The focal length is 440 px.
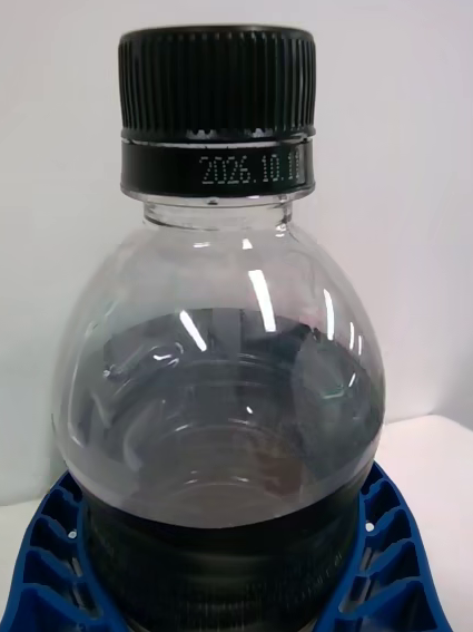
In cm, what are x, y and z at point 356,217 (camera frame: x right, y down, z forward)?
(17.0, -13.9, 62.2)

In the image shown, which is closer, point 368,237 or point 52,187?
point 52,187

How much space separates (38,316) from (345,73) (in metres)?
0.446

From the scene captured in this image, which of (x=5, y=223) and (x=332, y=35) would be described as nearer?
(x=5, y=223)

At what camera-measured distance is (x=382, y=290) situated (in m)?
0.714

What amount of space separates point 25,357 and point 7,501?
0.557 ft

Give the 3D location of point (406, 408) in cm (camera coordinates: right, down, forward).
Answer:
(34.9, 19.0, 90.2)

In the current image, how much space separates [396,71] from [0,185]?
1.635 feet

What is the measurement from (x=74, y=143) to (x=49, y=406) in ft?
0.870

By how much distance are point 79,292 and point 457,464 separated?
720 millimetres

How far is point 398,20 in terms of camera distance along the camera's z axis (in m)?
0.534

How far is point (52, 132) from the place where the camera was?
374mm

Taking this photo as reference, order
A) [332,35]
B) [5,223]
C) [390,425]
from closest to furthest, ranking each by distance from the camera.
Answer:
[5,223] < [332,35] < [390,425]

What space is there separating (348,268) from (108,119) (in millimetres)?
396

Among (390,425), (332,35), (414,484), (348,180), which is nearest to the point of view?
(332,35)

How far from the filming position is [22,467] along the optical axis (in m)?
0.463

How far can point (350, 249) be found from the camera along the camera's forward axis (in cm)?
63.7

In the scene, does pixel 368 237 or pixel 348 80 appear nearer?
pixel 348 80

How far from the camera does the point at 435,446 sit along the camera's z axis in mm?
836

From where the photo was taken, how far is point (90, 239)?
423 millimetres

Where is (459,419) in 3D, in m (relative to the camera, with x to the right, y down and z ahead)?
(0.539, 0.251, 1.064)

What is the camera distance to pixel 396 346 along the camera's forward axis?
79.8cm

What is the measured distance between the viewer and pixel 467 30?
60.9cm
